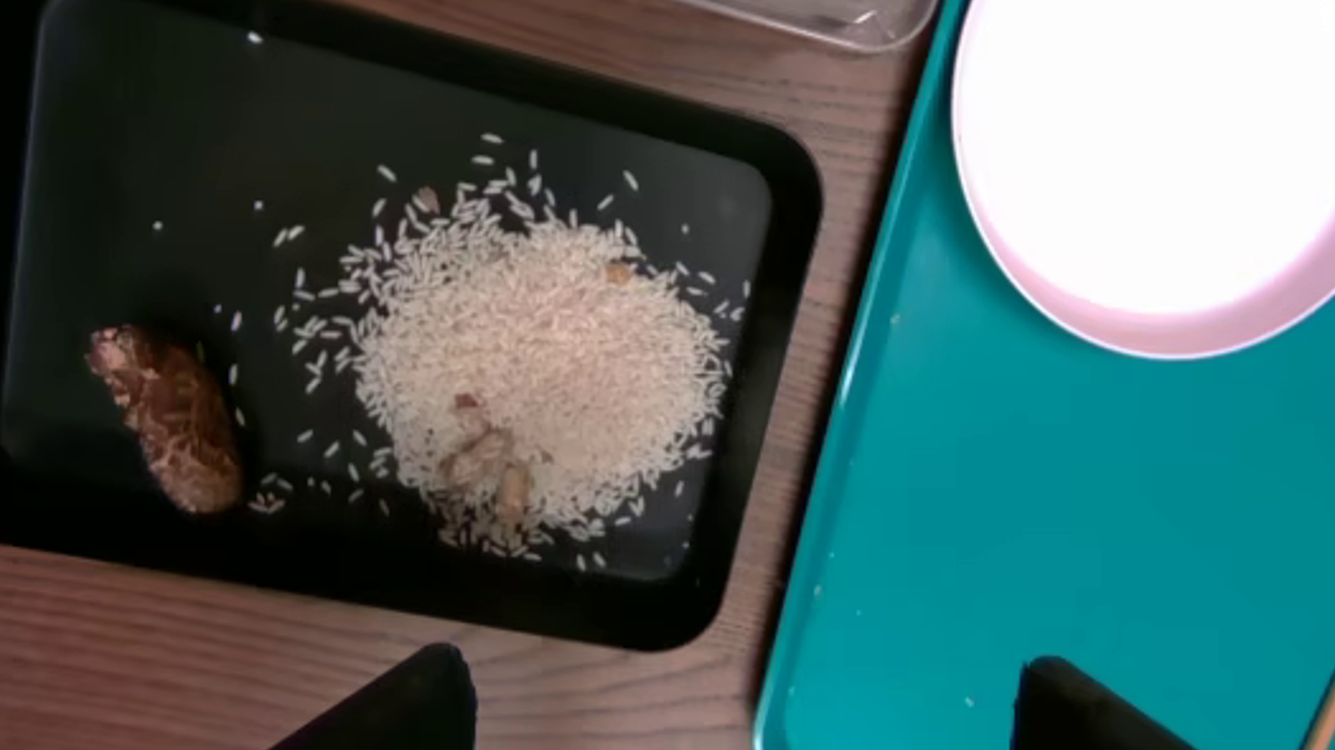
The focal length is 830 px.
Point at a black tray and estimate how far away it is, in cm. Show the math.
Position in the image: (189, 113)
Endpoints: (316, 593), (418, 30)
Apparent span = sqrt((418 - 316)**2 + (593 - 30)**2) = 572 px
Real span ~ 20.0 cm
Distance = focal length * real span / apparent span = 830 * 20.0 / 572 = 29.0 cm
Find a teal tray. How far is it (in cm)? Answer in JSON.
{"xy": [1120, 512], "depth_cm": 34.9}
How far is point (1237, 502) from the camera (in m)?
0.355
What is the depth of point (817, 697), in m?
0.348
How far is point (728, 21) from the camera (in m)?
0.293
